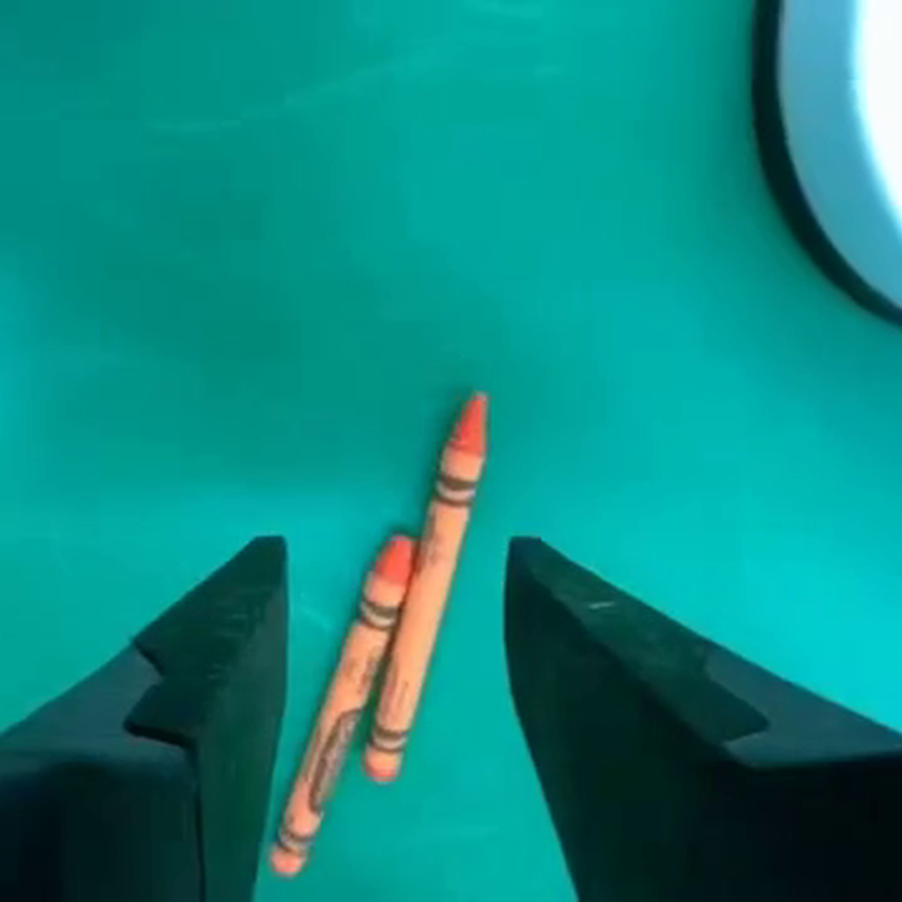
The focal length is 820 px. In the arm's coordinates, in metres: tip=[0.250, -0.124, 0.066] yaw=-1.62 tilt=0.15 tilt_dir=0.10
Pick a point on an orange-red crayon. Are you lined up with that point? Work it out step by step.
Orange-red crayon: at (467, 449)
Going straight down, the gripper lands at: (391, 462)
Offset right in the picture: about 0.015 m
Offset up in the picture: about 0.004 m
Picture right, in the arm's axes = (cos(yaw), sin(yaw)) = (cos(-1.62), sin(-1.62)) = (-0.049, -0.999)
Picture up, in the arm's axes = (-sin(yaw), cos(yaw)) = (0.999, -0.049)
Move = offset right * picture right + offset up * picture up = 0.015 * (-0.049, -0.999) + 0.004 * (0.999, -0.049) = (0.003, -0.015) m
New position = tip + move = (0.250, -0.124) + (0.003, -0.015) = (0.253, -0.139) m
Length of the move = sqrt(0.003^2 + (-0.015)^2) = 0.015 m
Lined up (within 0.02 m)? 0.015 < 0.02, so yes
